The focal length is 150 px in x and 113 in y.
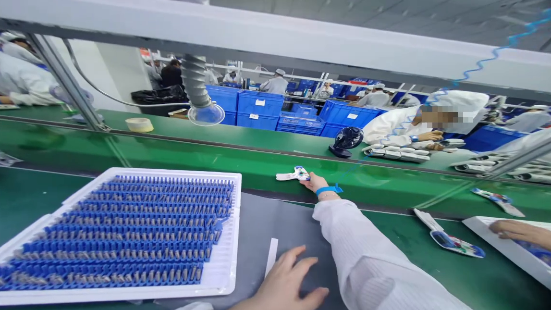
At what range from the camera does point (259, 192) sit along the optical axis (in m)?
0.491

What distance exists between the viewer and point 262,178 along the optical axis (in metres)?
0.567

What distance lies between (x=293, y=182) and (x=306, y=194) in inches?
2.94

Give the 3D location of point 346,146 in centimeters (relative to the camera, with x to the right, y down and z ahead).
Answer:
(36.9, -6.1, 84.4)

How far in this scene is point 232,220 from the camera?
0.329m

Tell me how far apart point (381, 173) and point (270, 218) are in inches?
54.16

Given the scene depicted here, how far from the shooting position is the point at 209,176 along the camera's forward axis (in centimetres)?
43.9

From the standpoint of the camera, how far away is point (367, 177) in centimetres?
142.7

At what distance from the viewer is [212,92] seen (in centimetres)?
178.6

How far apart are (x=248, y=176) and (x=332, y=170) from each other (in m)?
0.664

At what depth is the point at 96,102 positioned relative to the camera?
1.145 meters

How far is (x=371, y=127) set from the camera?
124.6 centimetres

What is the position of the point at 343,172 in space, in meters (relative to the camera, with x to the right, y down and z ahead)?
(0.627, 0.225, 1.494)

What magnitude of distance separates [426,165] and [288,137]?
888 mm

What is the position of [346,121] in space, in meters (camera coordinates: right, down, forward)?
(0.917, -0.592, 2.130)

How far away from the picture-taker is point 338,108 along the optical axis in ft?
6.607

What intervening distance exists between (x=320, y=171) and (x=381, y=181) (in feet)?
2.407
